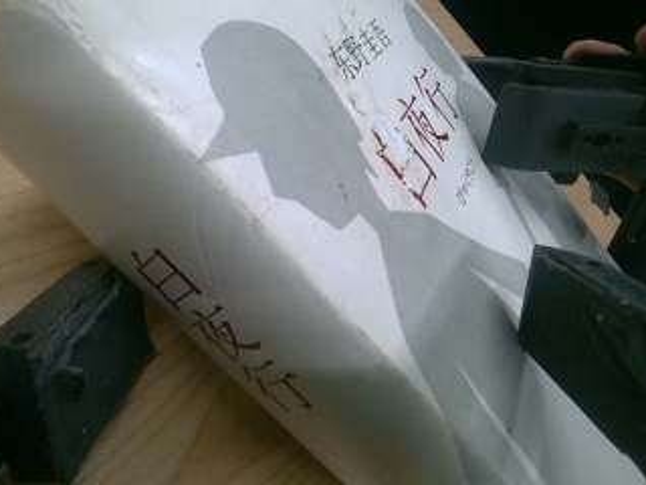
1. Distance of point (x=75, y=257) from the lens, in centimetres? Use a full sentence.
The distance between the lens and point (x=75, y=257) is 9.7 centimetres.
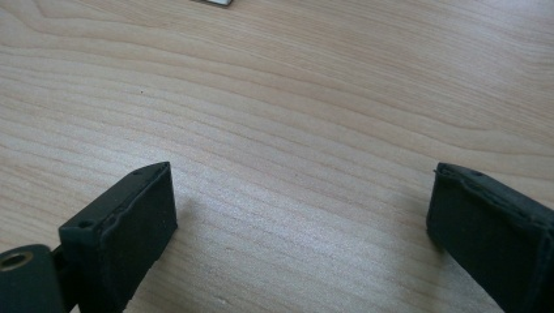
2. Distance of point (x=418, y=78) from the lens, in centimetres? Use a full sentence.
The distance between the lens and point (x=418, y=78) is 12.8 centimetres.
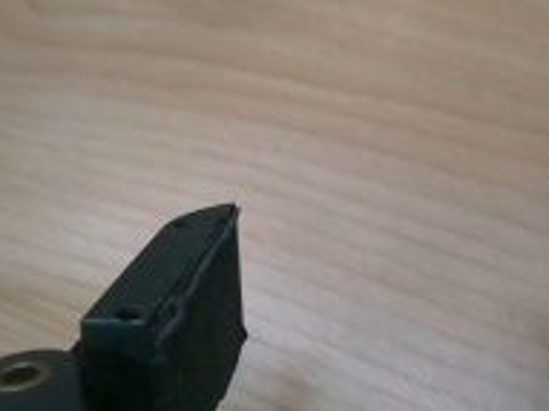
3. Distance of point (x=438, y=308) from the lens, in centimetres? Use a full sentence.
The distance between the lens and point (x=438, y=308) is 12.1 centimetres.
